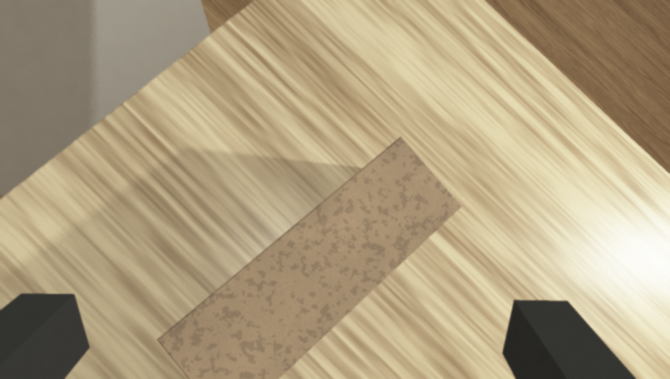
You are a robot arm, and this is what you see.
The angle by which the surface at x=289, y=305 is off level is 0 deg.
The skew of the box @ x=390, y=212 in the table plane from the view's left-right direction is 41 deg.
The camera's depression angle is 76 deg.
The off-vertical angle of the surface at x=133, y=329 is 90 deg.
